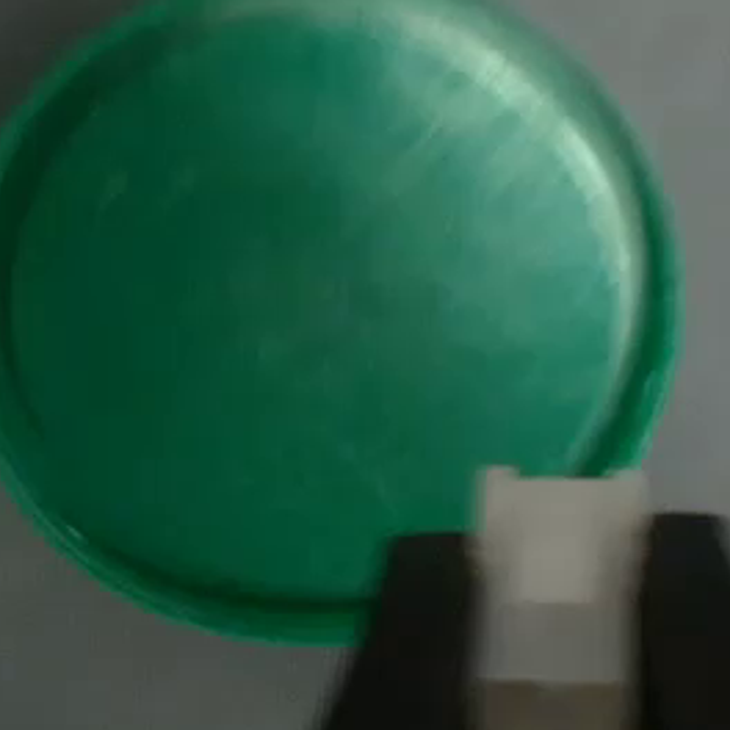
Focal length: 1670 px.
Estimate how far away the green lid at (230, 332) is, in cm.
20.2
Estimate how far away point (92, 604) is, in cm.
21.8
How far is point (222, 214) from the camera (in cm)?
20.2
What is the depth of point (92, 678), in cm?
22.1
